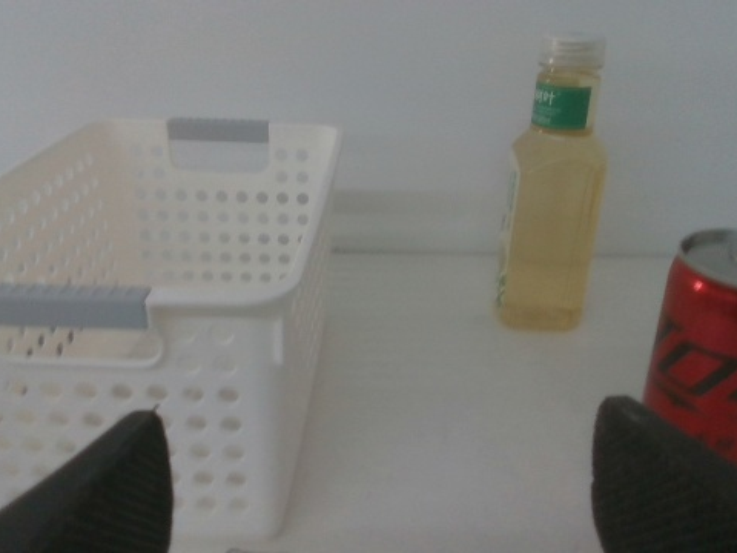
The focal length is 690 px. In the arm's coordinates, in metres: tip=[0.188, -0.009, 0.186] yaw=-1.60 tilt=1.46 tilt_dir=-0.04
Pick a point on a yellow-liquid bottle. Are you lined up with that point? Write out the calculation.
Yellow-liquid bottle: pixel (559, 152)
Where the gripper would land, going straight down: below the image
Offset right in the image: about 0.129 m
Offset up in the image: about 0.342 m
Image right, in the arm's axes = (cos(yaw), sin(yaw)) = (cos(-1.60), sin(-1.60)) = (-0.029, -1.000)
Image up, in the arm's axes = (-sin(yaw), cos(yaw)) = (1.000, -0.029)
Move = offset right * image right + offset up * image up = 0.129 * (-0.029, -1.000) + 0.342 * (1.000, -0.029) = (0.338, -0.139) m
New position = tip + move = (0.188, -0.009) + (0.338, -0.139) = (0.526, -0.148) m
Length of the move = sqrt(0.338^2 + (-0.139)^2) = 0.365 m
Lined up (within 0.02 m)? 0.365 >= 0.02, so no
